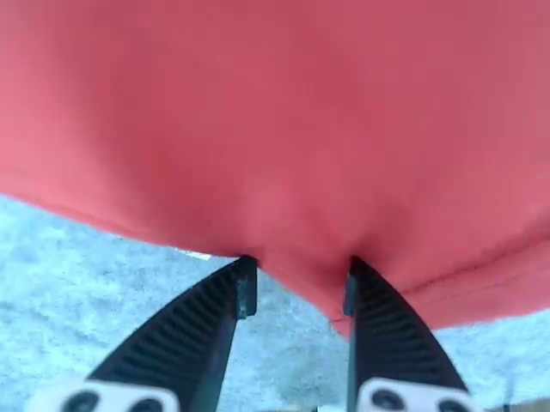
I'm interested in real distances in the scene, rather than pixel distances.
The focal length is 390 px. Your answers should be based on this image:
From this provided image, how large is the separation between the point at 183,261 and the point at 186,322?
47mm

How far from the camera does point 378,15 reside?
0.084m

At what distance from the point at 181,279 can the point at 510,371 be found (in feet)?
0.583

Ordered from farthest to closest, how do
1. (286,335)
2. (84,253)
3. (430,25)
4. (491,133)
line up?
1. (286,335)
2. (84,253)
3. (491,133)
4. (430,25)

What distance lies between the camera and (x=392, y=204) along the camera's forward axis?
0.415 ft

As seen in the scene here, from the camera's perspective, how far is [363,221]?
0.418 feet

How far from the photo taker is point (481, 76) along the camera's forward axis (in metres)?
0.094

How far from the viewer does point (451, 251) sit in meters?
0.140

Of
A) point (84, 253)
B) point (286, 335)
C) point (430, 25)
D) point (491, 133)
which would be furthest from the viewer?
point (286, 335)

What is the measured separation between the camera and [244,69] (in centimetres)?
9.6

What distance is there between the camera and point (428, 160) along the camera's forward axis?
11.4 cm

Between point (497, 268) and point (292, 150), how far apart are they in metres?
0.092

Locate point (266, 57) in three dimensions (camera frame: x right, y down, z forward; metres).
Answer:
(-0.004, -0.036, 0.093)

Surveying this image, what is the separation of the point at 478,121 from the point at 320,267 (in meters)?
0.068

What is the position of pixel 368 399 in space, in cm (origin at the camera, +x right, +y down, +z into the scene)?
(1.6, 3.6, 7.3)

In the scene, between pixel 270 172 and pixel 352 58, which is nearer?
pixel 352 58

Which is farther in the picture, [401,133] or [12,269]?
[12,269]

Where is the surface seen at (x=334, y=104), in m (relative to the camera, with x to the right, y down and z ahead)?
(0.014, -0.027, 0.103)

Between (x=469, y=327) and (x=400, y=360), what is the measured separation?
0.107 metres

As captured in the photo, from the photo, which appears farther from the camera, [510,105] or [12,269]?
[12,269]

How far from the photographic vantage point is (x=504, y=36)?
87mm

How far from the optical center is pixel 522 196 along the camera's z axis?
0.398 ft
